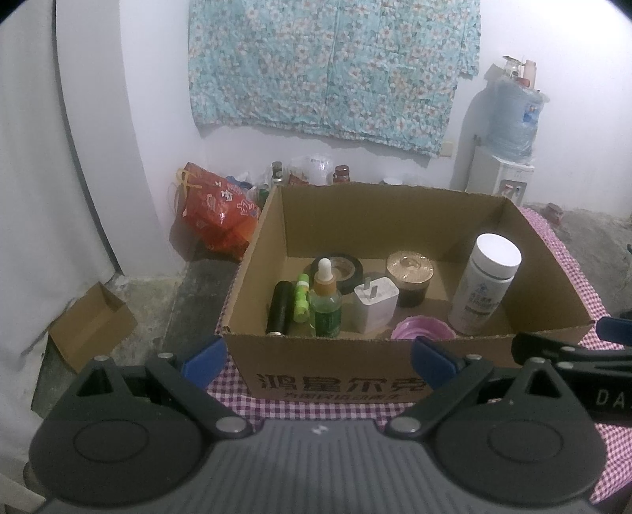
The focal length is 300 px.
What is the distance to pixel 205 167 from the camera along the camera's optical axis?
137.3 cm

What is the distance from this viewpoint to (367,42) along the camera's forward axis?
0.980 metres

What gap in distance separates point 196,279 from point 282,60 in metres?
1.021

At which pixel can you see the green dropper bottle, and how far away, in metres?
[326,308], 0.271 metres

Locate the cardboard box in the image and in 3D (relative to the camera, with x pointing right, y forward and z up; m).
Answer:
(328, 380), at (0.010, 0.219, -0.077)

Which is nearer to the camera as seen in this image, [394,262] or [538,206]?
[394,262]

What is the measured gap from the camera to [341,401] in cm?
24.8

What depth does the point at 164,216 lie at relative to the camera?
1023 mm

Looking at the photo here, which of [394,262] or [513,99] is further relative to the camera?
[513,99]

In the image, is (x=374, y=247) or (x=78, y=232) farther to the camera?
(x=78, y=232)

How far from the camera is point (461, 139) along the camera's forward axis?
4.240ft

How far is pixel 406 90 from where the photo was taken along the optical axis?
1.122 metres

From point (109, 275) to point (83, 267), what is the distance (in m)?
0.182

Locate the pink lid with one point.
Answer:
(422, 329)

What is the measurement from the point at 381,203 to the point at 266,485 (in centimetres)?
34.2

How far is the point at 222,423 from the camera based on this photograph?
6.3 cm

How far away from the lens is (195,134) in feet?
4.091

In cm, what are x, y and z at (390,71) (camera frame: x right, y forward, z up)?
(33.4, 106.9, 92.3)

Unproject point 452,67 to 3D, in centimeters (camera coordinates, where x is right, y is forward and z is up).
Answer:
(63.8, 102.0, 98.4)

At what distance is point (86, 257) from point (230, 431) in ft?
4.472
